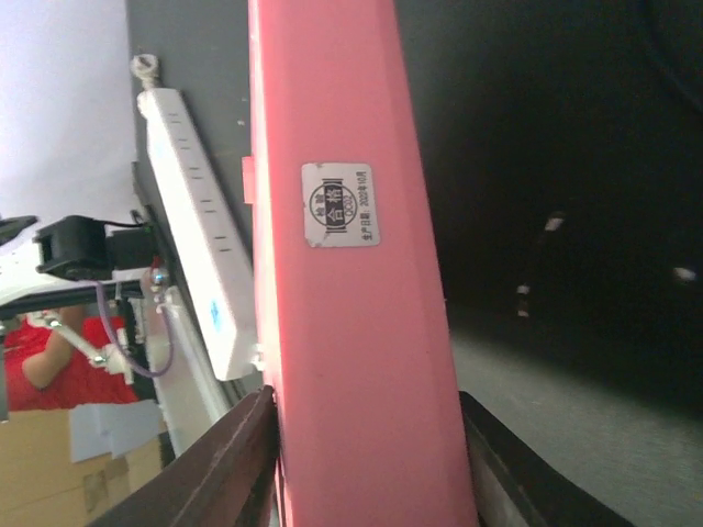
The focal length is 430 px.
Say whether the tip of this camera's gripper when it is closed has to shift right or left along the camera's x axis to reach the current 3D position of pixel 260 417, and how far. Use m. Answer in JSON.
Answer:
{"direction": "left", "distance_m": 0.019}

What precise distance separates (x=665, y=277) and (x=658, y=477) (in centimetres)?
4.6

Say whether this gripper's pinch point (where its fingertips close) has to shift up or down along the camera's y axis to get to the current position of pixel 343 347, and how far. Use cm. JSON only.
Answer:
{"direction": "up", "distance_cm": 1.9}

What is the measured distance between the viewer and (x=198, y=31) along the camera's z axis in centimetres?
36.1

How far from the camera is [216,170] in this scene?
36.6 cm

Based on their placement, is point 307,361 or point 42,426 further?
point 42,426

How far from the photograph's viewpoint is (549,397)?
0.12 m

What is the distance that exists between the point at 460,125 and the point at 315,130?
0.07 metres

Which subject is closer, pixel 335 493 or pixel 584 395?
pixel 335 493

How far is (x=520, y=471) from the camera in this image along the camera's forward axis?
63mm

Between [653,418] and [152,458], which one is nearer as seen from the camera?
[653,418]

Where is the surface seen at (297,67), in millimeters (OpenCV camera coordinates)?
(-10, -40, 88)

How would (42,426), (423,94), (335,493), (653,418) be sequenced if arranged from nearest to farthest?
1. (335,493)
2. (653,418)
3. (423,94)
4. (42,426)

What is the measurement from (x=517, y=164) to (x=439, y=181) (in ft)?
0.10

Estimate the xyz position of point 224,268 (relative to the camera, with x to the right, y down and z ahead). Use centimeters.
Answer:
(-8.6, 0.2, 30.1)

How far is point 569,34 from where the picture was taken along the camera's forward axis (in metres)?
0.10

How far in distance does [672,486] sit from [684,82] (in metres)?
0.09

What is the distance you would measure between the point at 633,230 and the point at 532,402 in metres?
0.06

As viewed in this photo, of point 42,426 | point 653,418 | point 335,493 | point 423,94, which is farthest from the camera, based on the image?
point 42,426

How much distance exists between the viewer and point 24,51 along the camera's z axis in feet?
2.31

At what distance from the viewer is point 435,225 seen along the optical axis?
148 millimetres

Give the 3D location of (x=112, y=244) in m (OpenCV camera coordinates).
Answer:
(-0.343, -0.030, 0.624)

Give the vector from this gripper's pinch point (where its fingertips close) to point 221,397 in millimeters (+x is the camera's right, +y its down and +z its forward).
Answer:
(-133, 105, 350)

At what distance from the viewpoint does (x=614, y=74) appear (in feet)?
0.31

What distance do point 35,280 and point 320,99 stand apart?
686 millimetres

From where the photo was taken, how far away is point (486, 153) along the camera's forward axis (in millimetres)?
126

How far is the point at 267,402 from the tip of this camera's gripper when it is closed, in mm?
21
